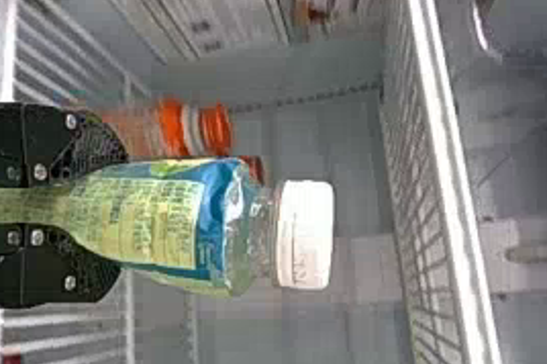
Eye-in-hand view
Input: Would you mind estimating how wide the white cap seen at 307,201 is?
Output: 2 cm
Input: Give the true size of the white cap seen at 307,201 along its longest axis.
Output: 4 cm
